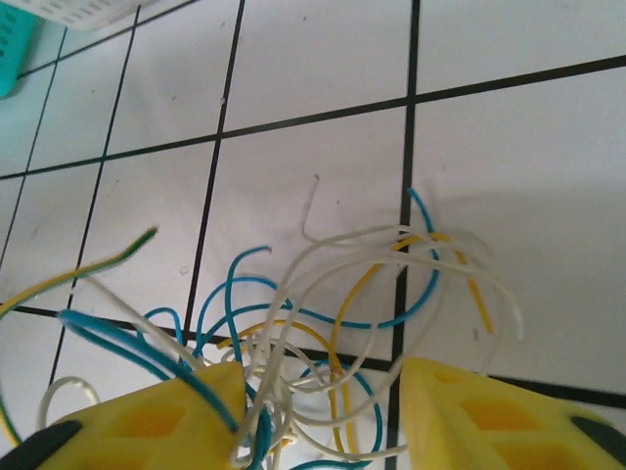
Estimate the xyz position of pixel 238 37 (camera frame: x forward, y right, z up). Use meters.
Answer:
(0.211, -0.041, 0.110)

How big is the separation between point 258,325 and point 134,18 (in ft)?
0.805

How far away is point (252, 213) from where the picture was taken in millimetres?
176

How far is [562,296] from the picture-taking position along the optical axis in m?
0.112

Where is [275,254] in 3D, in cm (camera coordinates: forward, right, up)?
(16.4, -1.6, -0.6)

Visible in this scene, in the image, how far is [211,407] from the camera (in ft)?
0.240

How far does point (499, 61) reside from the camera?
13.7 centimetres

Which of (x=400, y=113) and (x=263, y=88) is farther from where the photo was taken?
(x=263, y=88)

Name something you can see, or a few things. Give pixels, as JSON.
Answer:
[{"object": "cables", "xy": [333, 295]}]

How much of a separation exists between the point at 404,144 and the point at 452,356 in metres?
0.078

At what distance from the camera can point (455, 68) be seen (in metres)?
0.144

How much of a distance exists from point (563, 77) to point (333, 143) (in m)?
0.084

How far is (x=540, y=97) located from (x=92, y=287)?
0.775 feet

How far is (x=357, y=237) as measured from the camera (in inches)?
5.82

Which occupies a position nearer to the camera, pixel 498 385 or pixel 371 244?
pixel 498 385

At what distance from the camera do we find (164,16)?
25.3cm

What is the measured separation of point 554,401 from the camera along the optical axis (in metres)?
0.068

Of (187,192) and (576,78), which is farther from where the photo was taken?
(187,192)
